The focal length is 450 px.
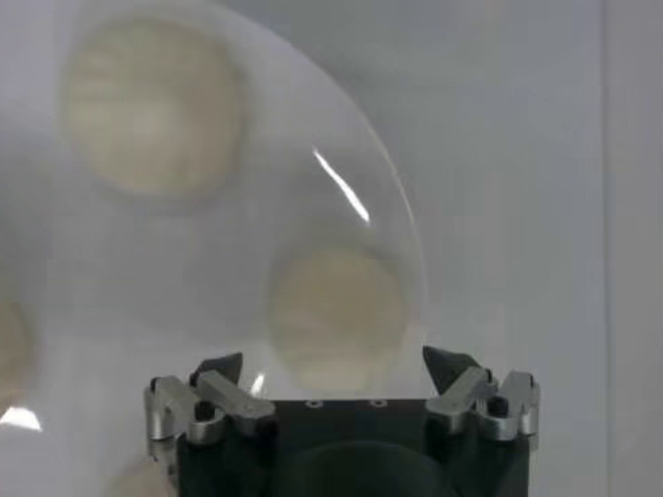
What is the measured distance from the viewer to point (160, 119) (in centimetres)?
21.7

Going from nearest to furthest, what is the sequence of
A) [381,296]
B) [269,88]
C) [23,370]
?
1. [23,370]
2. [269,88]
3. [381,296]

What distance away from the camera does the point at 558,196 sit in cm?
34.5

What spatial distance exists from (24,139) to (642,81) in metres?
0.448

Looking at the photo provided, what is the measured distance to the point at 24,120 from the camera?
0.194m

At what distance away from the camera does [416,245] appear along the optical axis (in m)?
0.266

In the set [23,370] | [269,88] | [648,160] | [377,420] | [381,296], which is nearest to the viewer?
[377,420]

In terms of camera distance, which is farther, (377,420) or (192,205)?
(192,205)

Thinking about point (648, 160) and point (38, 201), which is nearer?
point (38, 201)

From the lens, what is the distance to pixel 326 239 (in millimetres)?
253

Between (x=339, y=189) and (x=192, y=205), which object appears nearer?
(x=192, y=205)

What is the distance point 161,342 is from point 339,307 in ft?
0.325

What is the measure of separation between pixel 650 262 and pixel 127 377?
415mm

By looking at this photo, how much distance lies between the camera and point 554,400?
13.74 inches

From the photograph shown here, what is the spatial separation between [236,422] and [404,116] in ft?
0.700

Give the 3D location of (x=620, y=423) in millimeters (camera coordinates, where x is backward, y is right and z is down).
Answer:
(-372, 240, 145)

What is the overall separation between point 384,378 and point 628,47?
0.337 m

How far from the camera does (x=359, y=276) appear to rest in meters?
0.260

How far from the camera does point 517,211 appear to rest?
0.328 m

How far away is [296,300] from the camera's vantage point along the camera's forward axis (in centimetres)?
24.9

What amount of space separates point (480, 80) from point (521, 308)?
6.54 inches

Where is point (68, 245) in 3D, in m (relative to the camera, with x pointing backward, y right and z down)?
(-0.204, -0.124, -0.002)

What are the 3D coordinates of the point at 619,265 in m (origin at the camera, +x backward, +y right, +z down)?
(-0.372, 0.236, 0.014)
